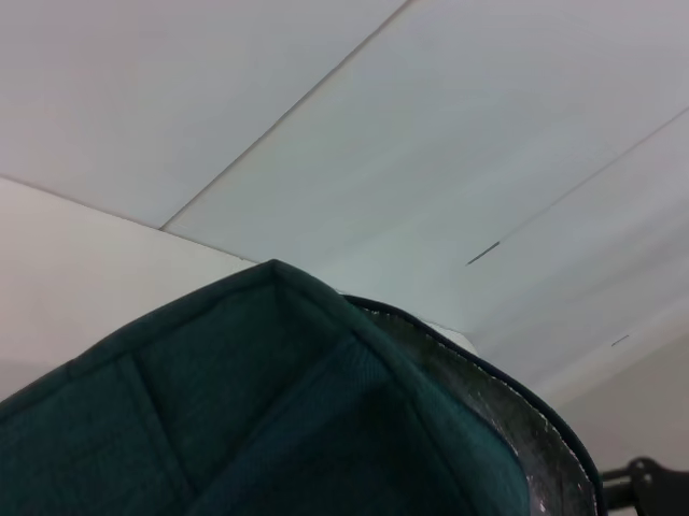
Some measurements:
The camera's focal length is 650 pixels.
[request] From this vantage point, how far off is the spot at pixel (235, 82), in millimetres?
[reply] 398 mm
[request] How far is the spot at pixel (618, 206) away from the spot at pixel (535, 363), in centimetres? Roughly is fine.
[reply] 49 cm
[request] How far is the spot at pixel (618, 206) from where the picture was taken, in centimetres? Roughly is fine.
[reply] 75 cm
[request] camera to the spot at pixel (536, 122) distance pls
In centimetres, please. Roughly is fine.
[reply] 55 cm
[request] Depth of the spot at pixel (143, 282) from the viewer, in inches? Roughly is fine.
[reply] 18 in
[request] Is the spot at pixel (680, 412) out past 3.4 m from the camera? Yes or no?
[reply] No
